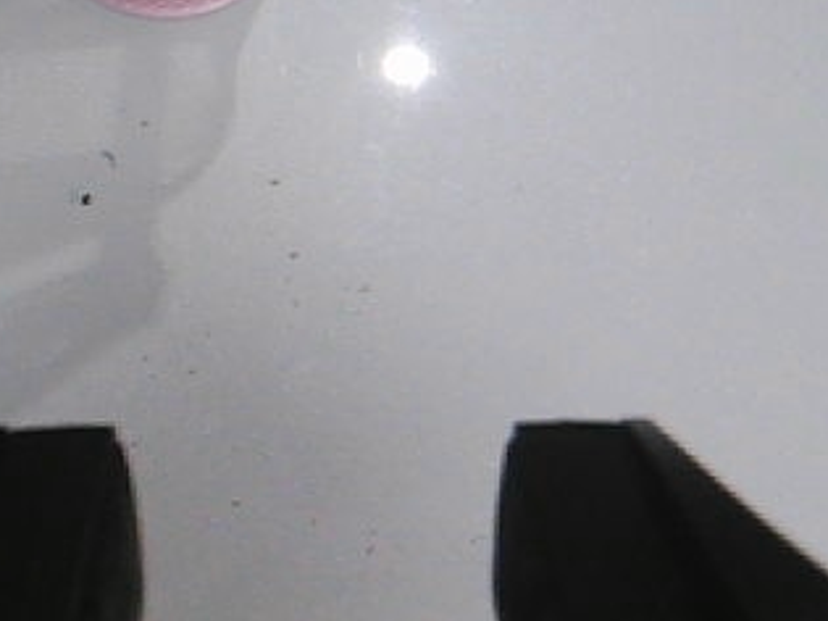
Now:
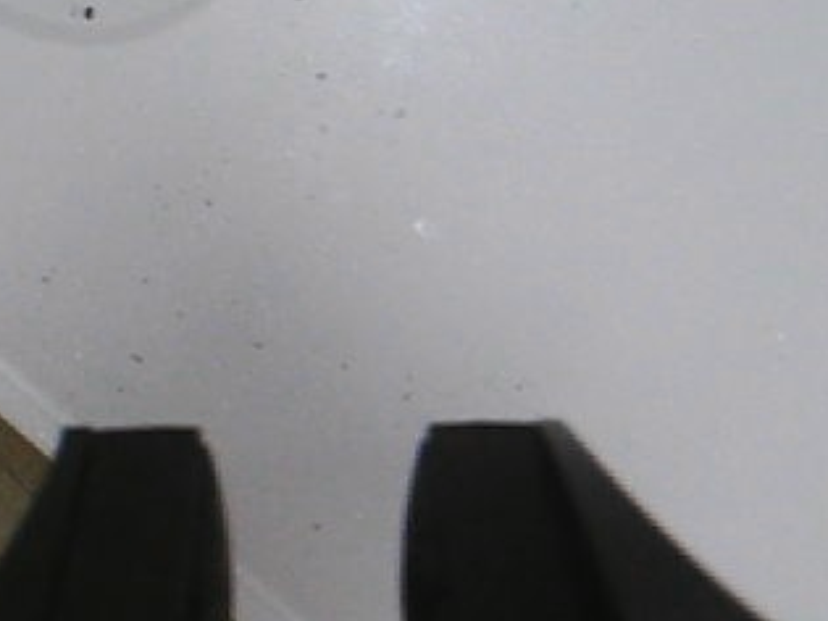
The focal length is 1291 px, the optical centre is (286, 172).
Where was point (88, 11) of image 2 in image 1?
[85, 198]
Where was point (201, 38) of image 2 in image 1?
[185, 218]
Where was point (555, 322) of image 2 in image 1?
hidden
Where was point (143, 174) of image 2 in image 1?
[133, 344]
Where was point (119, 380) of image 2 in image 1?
hidden
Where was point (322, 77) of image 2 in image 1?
[293, 253]
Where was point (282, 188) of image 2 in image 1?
[258, 355]
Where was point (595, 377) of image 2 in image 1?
hidden
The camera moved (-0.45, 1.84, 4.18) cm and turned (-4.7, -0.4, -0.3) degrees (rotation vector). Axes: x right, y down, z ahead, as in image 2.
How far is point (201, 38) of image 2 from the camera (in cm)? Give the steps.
Match in image 1: (185, 218)
Lens distortion: small
Without the rotation = (185, 218) rotated by (4.7, 0.4, 0.3) degrees = (194, 112)
Parallax in y = 112 - 38 = 74 px
Pixels from centre = 112 - 172 = -60 px
Depth = (focal length × move down - pixels from centre × move ahead) / parallax = (1291 × 1.84 - (-60) × 4.18) / 74 = (2375.44 - (-250.8)) / 74 = 2626.24 / 74 = 35.5 cm
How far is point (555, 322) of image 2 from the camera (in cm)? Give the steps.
Match in image 1: hidden, so can't triangulate
Estimated depth ≈ 32.9 cm
